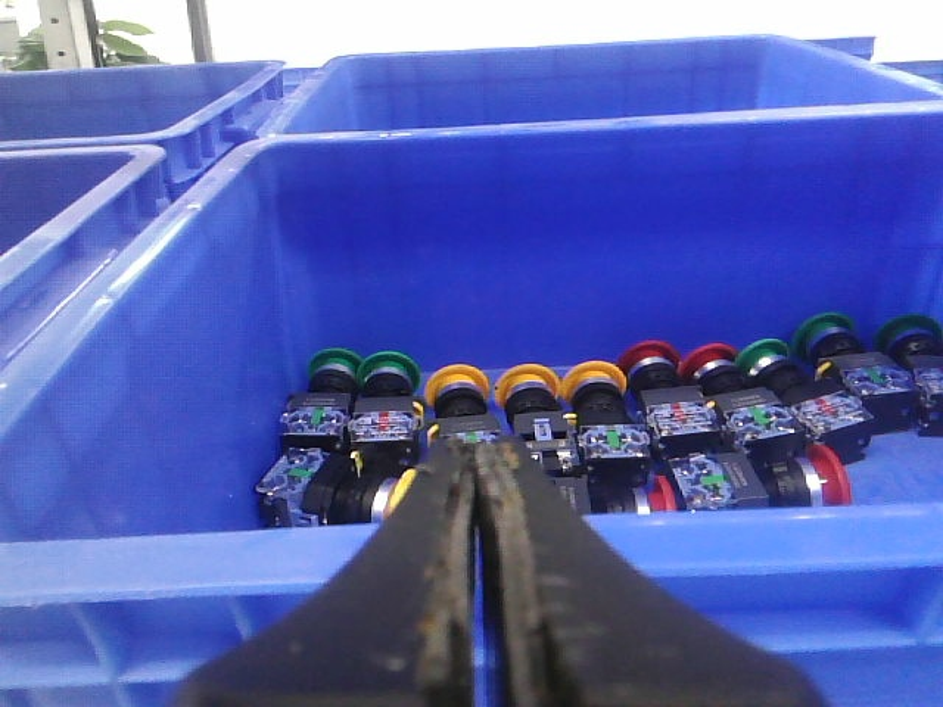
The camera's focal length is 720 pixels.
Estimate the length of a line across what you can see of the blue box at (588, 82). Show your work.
True size ~ 41.3 cm
Opposite edges: (297, 93), (886, 72)
Size in the image = sqrt((886 - 297)**2 + (93 - 72)**2) = 589 px
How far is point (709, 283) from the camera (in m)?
0.444
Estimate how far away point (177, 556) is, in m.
0.144
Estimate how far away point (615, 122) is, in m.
0.399
